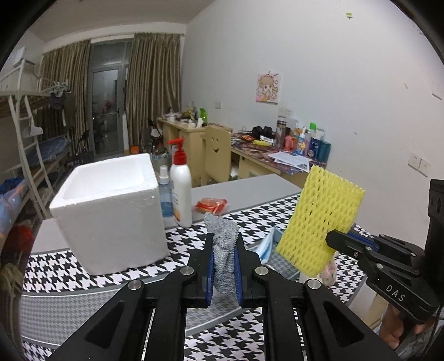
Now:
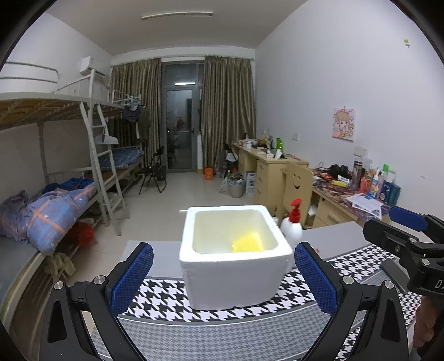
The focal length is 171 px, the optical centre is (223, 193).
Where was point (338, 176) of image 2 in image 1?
[261, 137]
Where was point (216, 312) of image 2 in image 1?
[111, 276]
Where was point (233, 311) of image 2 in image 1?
[128, 273]
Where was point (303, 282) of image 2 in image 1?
[206, 235]
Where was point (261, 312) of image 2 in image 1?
[158, 272]
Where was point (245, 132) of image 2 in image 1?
[169, 106]
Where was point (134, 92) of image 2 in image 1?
[62, 78]
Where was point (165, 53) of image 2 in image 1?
[95, 34]
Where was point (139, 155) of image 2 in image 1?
[67, 144]
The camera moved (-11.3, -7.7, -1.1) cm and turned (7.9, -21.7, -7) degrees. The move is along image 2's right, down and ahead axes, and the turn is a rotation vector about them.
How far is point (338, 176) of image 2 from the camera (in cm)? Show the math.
Same point in image 1: (261, 137)
Lens distortion: too large to triangulate
Depth: about 112.4 cm
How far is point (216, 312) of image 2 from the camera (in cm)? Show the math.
Same point in image 1: (111, 276)
Lens distortion: too large to triangulate
Depth: about 29.2 cm
